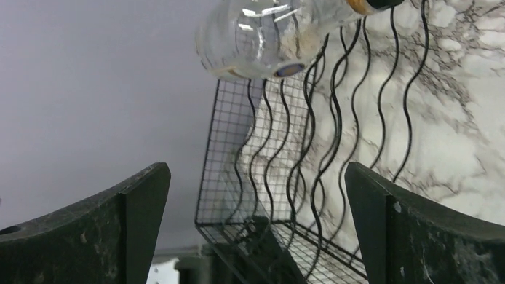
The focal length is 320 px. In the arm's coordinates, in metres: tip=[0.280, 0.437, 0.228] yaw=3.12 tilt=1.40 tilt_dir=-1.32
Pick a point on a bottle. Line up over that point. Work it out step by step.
Bottle: at (260, 36)
Going straight down, the gripper lands at: (484, 202)
Error right in the picture ≈ -0.056 m
Error up in the picture ≈ 0.128 m
Picture right, in the arm's axes = (cos(yaw), sin(yaw)) = (cos(3.12), sin(3.12)) = (-1.000, 0.022)
Picture up, in the arm's axes = (-sin(yaw), cos(yaw)) = (-0.022, -1.000)
Move = error right × picture right + error up × picture up = -0.056 × (-1.000, 0.022) + 0.128 × (-0.022, -1.000) = (0.053, -0.129) m
Target = tip + move = (0.280, 0.437) + (0.053, -0.129) = (0.333, 0.308) m
Distance to move = √(0.053² + (-0.129)²) = 0.139 m
Lined up before the move (within 0.02 m)? 0.139 ≥ 0.02, so no
